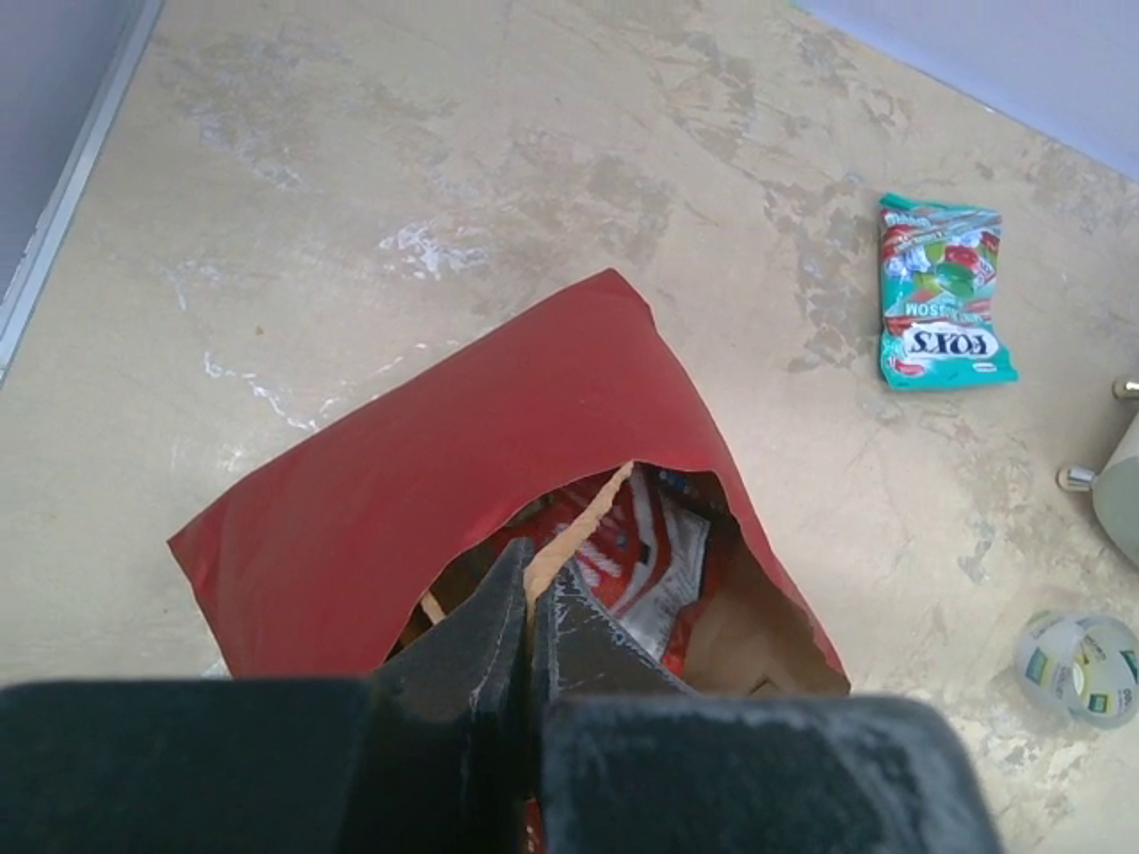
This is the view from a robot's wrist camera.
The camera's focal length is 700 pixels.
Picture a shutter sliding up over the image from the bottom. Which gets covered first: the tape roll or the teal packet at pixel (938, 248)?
the tape roll
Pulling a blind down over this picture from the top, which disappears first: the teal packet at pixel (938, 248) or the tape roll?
the teal packet
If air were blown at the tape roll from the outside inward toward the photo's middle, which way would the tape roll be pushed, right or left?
left
